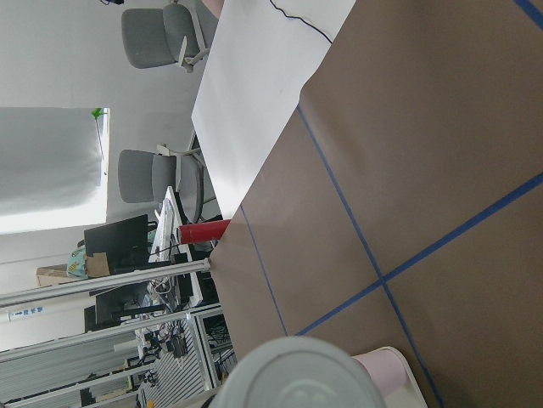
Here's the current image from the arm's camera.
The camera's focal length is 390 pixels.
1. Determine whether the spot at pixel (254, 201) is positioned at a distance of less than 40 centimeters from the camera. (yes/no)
No
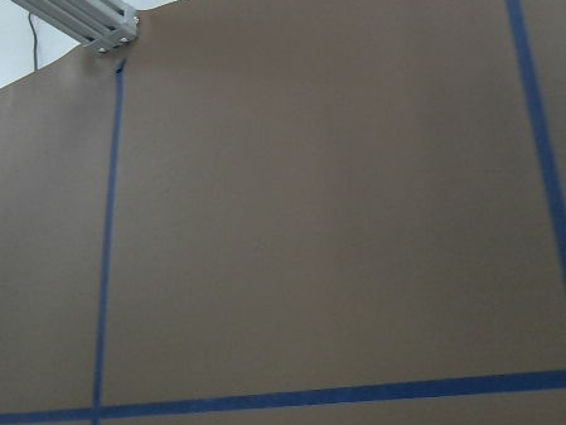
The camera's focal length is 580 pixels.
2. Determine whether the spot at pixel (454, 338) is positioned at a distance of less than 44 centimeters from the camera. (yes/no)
Yes
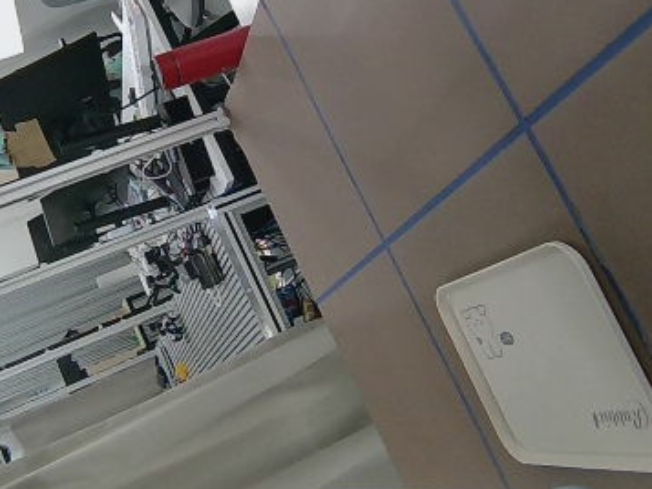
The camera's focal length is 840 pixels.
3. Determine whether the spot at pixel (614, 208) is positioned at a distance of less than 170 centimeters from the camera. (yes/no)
Yes
